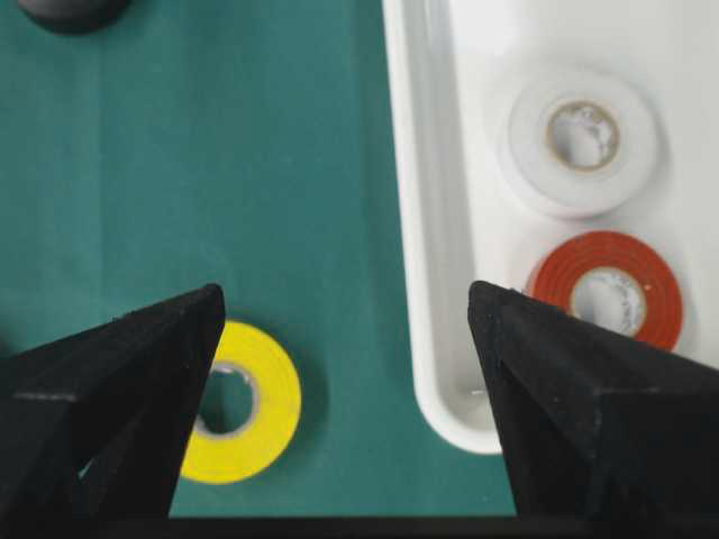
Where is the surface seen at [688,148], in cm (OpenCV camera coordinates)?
(17.3, -6.9, 37.8)

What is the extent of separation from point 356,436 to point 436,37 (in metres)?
0.209

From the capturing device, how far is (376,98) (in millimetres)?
379

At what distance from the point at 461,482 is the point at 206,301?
240 millimetres

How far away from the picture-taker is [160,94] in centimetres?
37.5

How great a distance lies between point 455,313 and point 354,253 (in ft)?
0.192

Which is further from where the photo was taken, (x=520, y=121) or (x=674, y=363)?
(x=520, y=121)

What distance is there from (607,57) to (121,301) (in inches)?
10.98

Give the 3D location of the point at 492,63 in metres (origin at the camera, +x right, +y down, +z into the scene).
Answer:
(0.072, -0.114, 0.381)

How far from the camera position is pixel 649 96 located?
38.1cm

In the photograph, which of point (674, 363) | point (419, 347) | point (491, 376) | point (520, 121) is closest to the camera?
point (674, 363)

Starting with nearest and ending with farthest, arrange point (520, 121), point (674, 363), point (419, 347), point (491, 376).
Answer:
point (674, 363) < point (491, 376) < point (419, 347) < point (520, 121)

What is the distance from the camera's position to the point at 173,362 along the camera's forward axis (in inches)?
4.93

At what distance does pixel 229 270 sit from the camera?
0.361 metres

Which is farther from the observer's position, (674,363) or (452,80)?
(452,80)

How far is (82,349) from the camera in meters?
0.109

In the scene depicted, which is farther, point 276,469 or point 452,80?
point 452,80

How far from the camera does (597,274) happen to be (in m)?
0.349

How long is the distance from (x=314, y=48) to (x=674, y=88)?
0.190 metres

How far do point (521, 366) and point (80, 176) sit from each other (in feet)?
0.997

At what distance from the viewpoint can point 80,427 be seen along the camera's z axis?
0.301 feet

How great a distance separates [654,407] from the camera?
86 millimetres

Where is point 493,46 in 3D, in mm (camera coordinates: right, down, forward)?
(73, -123, 383)
